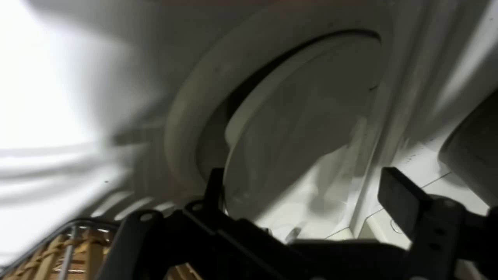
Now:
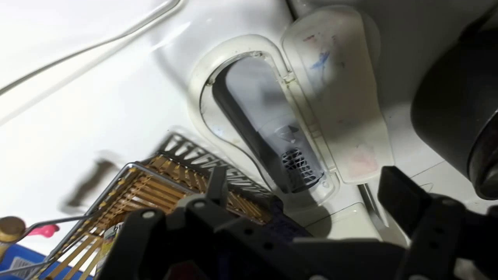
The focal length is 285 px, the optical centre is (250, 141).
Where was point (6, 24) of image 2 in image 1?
out of view
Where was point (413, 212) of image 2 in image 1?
on the gripper
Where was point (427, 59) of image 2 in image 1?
out of view
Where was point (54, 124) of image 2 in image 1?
out of view
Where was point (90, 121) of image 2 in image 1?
out of view
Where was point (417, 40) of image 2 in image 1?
out of view
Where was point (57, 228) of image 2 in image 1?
out of view
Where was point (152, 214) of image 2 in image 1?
on the gripper
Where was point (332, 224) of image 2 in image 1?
hidden
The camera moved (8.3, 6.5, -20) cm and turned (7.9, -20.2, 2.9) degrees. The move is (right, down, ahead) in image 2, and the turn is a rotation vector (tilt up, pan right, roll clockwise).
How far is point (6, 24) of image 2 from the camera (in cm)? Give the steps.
In image 1: out of view, so can't triangulate
Depth ≈ 28.3 cm
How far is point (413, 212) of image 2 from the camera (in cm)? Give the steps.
In image 1: it moves with the camera, so can't triangulate
Depth ≈ 12.9 cm
